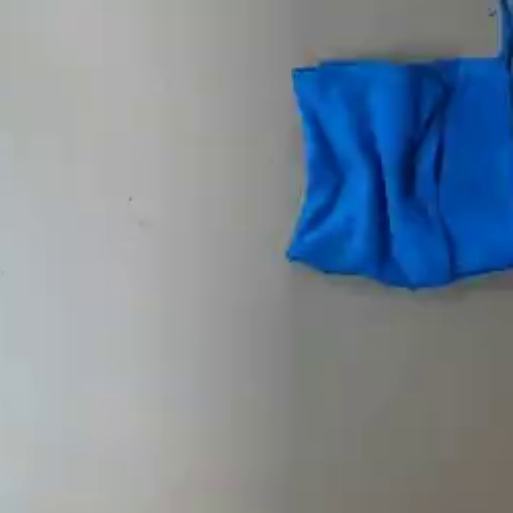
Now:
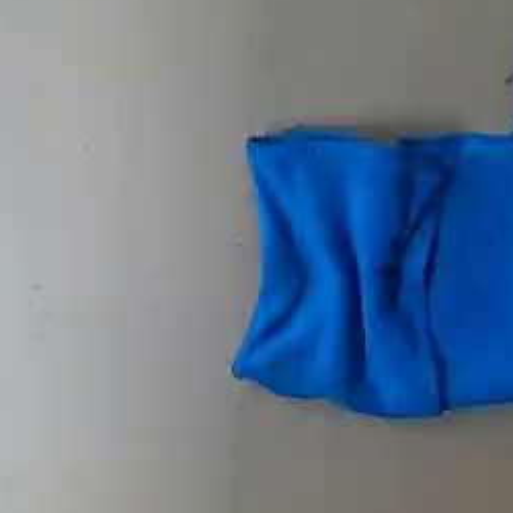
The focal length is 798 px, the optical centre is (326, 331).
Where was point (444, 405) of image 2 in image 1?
[454, 274]
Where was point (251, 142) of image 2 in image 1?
[295, 72]
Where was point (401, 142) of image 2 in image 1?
[410, 66]
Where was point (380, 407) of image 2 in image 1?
[404, 279]
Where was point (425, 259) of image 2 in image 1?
[434, 157]
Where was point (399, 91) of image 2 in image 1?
[407, 28]
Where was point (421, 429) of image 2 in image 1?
[438, 299]
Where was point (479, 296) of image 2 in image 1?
[477, 185]
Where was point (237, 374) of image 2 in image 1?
[289, 257]
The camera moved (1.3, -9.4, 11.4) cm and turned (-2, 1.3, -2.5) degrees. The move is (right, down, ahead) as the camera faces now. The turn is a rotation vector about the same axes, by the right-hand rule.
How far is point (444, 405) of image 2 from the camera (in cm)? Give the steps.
In image 1: (454, 274)
Lens distortion: small
With the camera's turn undone = (454, 274) rotated by (2, -1.3, 2.5) degrees = (439, 251)
Disparity in y = 251 - 405 = -154 px
Pixels from centre = 251 - 331 = -80 px
Depth = (focal length * move down - pixels from centre * move ahead) / disparity = (798 * (-9.4) - (-80) * 11.4) / (-154) = (-7501.2 - (-912)) / (-154) = -6589.2 / (-154) = 42.8 cm
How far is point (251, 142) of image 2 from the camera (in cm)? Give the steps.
In image 1: (295, 72)
Lens distortion: small
With the camera's turn undone = (295, 72) rotated by (2, -1.3, 2.5) degrees = (288, 39)
Disparity in y = 39 - 142 = -103 px
Pixels from centre = 39 - 331 = -292 px
Depth = (focal length * move down - pixels from centre * move ahead) / disparity = (798 * (-9.4) - (-292) * 11.4) / (-103) = (-7501.2 - (-3328.8)) / (-103) = -4172.4 / (-103) = 40.5 cm
